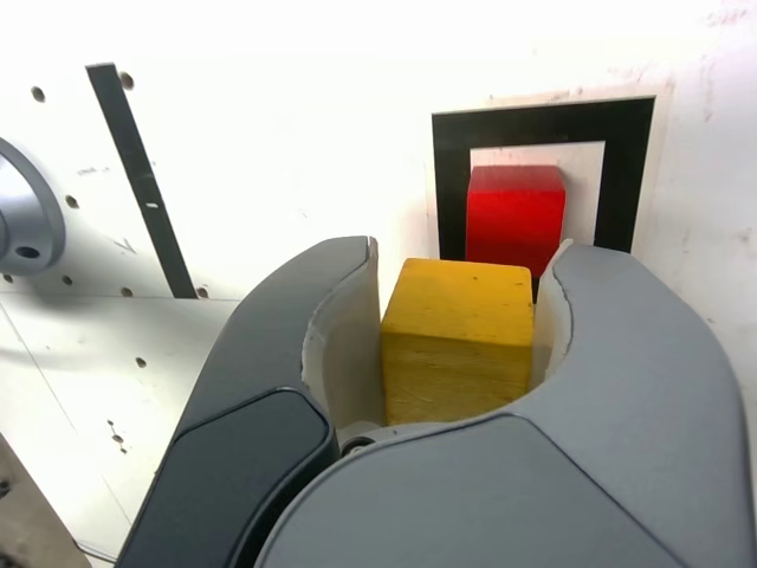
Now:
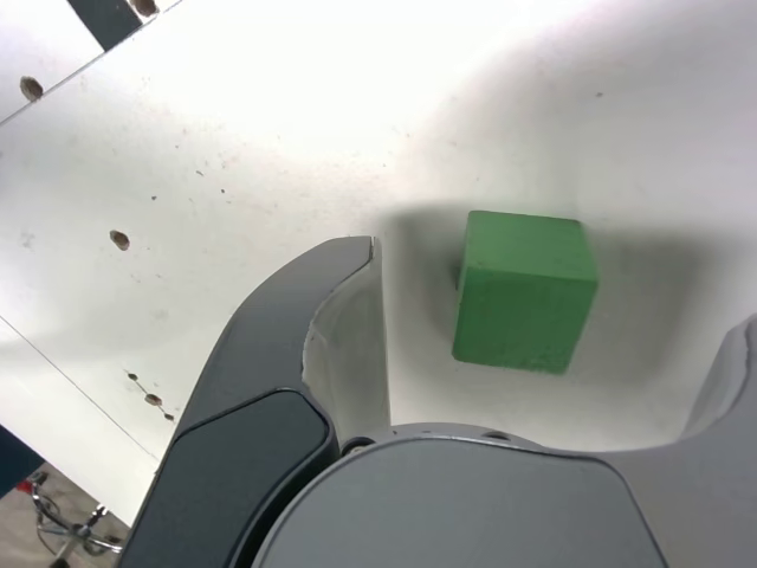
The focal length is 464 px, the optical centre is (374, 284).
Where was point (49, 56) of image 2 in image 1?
[143, 286]
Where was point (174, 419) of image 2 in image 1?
[126, 453]
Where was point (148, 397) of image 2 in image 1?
[116, 437]
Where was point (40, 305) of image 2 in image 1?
[68, 370]
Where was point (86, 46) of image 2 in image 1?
[165, 292]
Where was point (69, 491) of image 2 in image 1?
out of view
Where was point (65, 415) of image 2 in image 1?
[45, 427]
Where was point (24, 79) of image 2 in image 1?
[124, 288]
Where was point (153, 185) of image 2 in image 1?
[172, 349]
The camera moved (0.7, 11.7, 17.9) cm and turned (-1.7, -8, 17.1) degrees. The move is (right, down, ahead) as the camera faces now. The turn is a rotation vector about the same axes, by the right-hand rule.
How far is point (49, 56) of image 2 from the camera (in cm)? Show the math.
Same point in image 1: (143, 286)
Lens distortion: small
Corrected for the turn = (143, 286) rotated by (1.7, 8, -17.1) degrees = (226, 327)
Parallax in y = 327 − 56 = 271 px
Pixels from centre = 327 − 284 = 43 px
Depth = (focal length × move down − pixels from centre × move ahead) / parallax = (464 × 11.7 − 43 × 17.9) / 271 = (5428.8 − 769.7) / 271 = 4659.1 / 271 = 17.2 cm
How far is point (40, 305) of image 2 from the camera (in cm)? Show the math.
Same point in image 1: (68, 370)
Lens distortion: small
Corrected for the turn = (68, 370) rotated by (1.7, 8, -17.1) degrees = (187, 421)
Parallax in x = 187 − 40 = 147 px
Pixels from centre = 187 − 374 = -187 px
Depth = (focal length × move right − pixels from centre × move ahead) / parallax = (464 × 0.7 − (-187) × 17.9) / 147 = (324.8 − (-3347.3)) / 147 = 3672.1 / 147 = 25.0 cm
